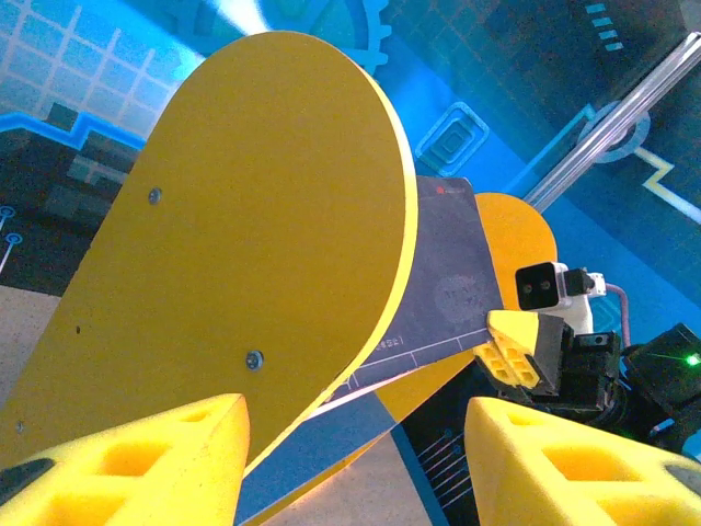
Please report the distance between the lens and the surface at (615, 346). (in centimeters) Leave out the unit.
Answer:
32.4
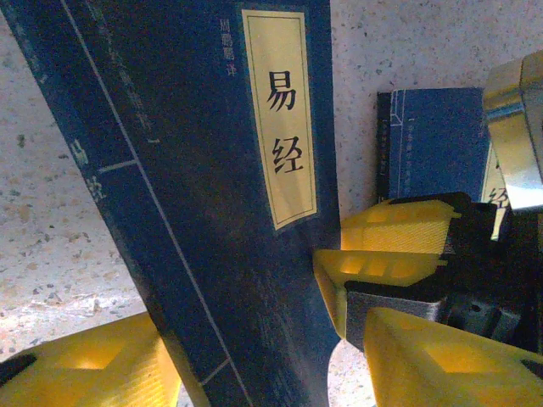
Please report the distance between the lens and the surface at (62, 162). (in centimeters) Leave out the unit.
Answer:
11.6
